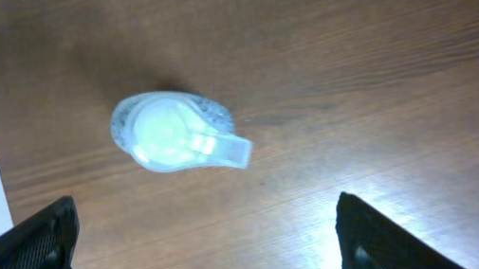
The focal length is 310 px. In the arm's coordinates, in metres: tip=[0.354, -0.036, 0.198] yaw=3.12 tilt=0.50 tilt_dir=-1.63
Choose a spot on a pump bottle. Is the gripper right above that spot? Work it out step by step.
Pump bottle: pixel (171, 130)
Spot straight below the gripper: (193, 167)
Gap right in the picture ≈ -0.015 m
Gap up in the picture ≈ 0.024 m
Picture right, in the arm's axes = (cos(yaw), sin(yaw)) = (cos(3.12), sin(3.12)) = (-1.000, 0.022)
Picture up, in the arm's axes = (-sin(yaw), cos(yaw)) = (-0.022, -1.000)
Move = gap right * picture right + gap up * picture up = -0.015 * (-1.000, 0.022) + 0.024 * (-0.022, -1.000) = (0.014, -0.024) m
Goal = tip + move = (0.354, -0.036) + (0.014, -0.024) = (0.368, -0.060) m
Length of the move = sqrt(0.014^2 + (-0.024)^2) = 0.028 m
Lined up (within 0.02 m)? 0.028 >= 0.02, so no
